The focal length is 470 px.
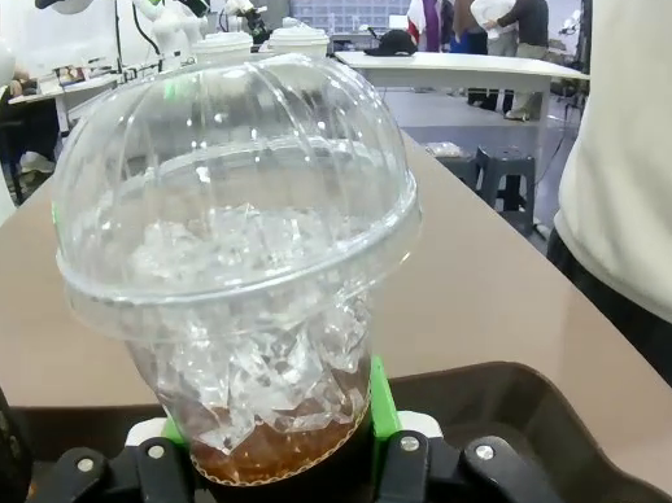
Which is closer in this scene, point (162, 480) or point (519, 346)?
point (162, 480)

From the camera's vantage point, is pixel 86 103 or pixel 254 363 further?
pixel 86 103

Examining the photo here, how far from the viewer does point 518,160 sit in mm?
2210

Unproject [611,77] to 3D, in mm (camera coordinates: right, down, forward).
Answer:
(256, -160, 363)

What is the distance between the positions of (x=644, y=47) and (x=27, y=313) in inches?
22.33

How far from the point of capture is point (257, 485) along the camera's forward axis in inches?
3.97

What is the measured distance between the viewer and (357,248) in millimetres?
89

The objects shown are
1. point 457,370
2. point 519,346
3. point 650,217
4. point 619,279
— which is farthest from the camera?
point 619,279

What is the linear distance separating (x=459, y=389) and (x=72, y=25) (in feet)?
8.32

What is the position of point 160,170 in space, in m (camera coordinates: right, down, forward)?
(-0.034, -0.016, 0.086)

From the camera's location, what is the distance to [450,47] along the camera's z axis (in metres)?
5.18

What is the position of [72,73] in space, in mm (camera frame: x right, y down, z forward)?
(-1364, -914, 2038)

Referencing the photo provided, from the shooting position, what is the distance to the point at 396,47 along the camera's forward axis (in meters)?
1.98

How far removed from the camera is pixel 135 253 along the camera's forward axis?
83 mm

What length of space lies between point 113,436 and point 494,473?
198 millimetres

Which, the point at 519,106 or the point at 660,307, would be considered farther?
the point at 519,106

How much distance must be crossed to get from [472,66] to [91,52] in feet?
6.28

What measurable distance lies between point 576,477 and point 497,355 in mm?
111

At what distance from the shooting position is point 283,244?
8.6 cm

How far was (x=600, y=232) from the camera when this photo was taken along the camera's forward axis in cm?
41.0

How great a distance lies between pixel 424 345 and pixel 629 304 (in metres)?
0.26

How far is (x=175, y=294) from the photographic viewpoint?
0.262ft

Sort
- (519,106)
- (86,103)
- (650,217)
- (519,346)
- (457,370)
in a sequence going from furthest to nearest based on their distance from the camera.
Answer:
(519,106), (86,103), (650,217), (519,346), (457,370)
